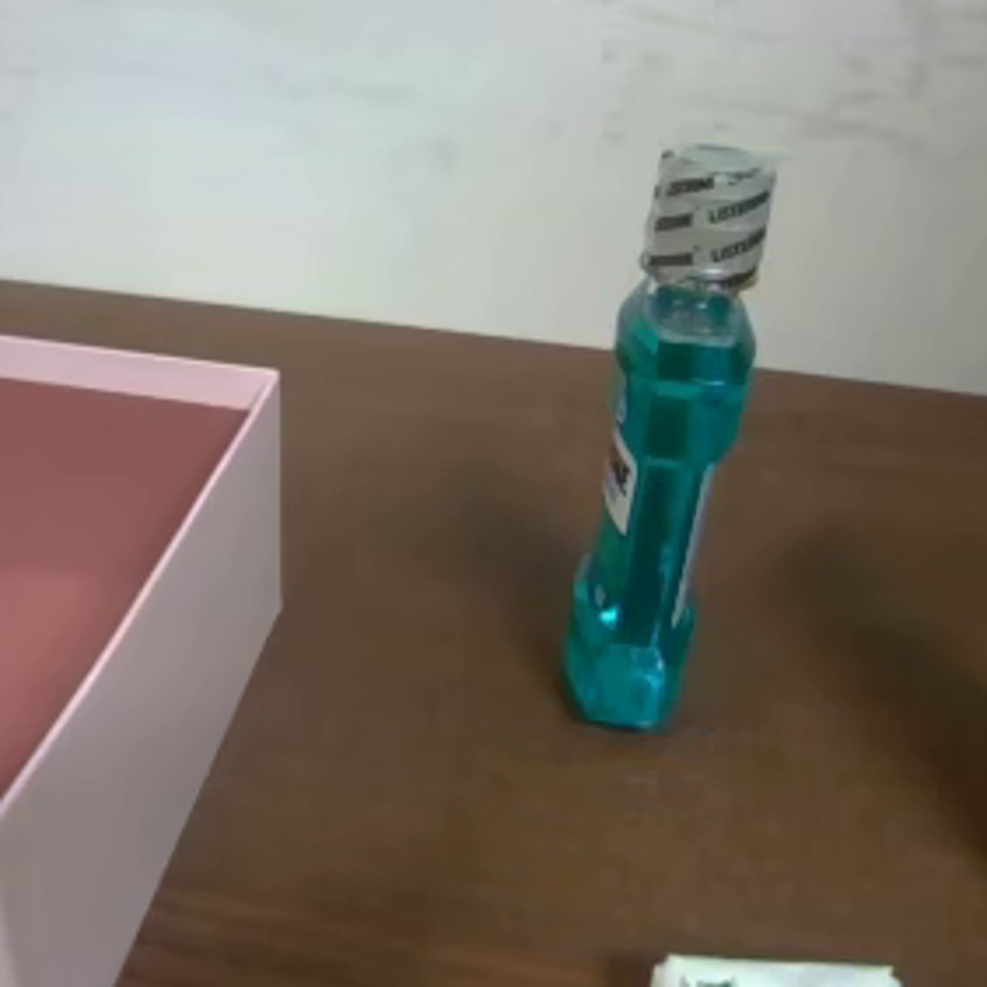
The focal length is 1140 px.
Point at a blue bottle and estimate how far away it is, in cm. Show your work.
Location: (663, 456)
Edges: (624, 725), (717, 145)
Apparent size = √((717 − 624)² + (725 − 145)²) = 587 px
Physical size ≈ 17.7 cm
Distance = focal length × physical size / apparent size = 1140 × 17.7 / 587 = 34.4 cm
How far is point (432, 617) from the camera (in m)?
0.406
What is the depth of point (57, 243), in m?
0.633
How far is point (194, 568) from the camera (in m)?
0.290
